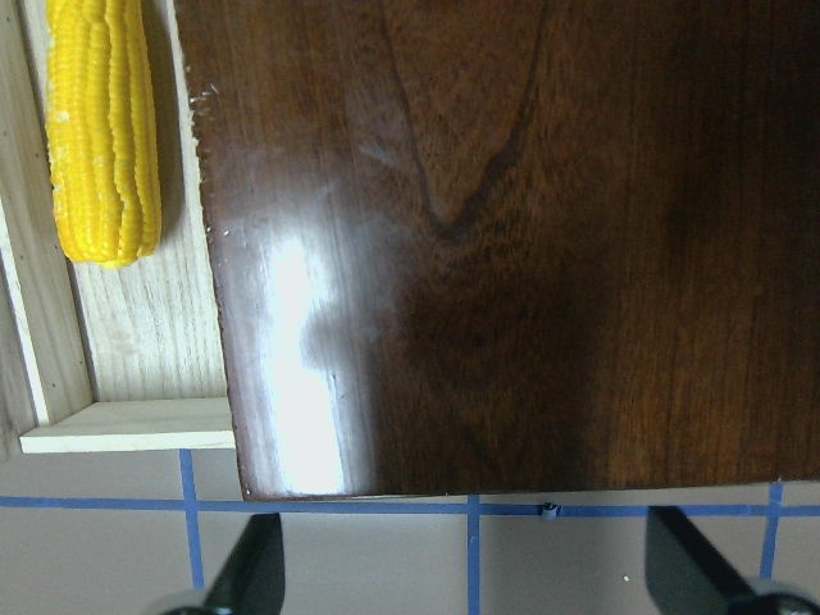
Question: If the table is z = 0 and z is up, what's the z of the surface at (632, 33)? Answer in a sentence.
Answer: Its height is 21.4 cm.

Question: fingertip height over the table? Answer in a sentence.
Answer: I'd estimate 30.7 cm.

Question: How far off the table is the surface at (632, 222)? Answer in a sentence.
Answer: It's 21.3 cm up.

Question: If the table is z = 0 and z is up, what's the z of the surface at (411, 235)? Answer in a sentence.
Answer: Its height is 21.4 cm.

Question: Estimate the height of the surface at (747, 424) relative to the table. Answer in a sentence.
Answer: Its height is 21.1 cm.

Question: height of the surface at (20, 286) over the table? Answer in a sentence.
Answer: Its height is 15.6 cm.

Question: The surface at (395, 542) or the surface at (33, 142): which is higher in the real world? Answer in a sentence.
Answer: It's the surface at (33, 142).

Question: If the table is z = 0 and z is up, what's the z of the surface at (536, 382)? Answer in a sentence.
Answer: It's 21.2 cm up.

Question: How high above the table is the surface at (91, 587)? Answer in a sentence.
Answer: Its height is 0.0 cm.

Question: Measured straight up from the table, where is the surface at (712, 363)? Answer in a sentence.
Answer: Its height is 21.2 cm.

